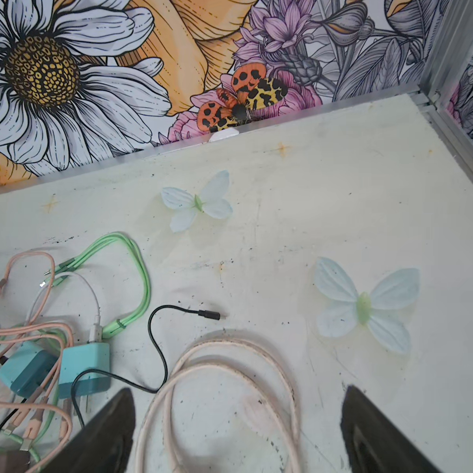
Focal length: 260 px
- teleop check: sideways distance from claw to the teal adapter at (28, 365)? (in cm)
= 21.3 left
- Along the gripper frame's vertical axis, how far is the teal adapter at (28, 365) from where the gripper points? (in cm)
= 13.4 down
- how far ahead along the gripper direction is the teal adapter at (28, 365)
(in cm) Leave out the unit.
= 13.4
